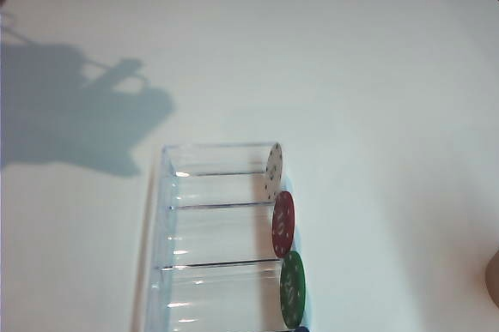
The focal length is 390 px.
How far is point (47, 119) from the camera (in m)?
0.290
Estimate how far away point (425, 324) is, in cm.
21.3
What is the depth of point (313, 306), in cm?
21.5
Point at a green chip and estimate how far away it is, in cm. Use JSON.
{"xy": [293, 278], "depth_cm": 19.2}
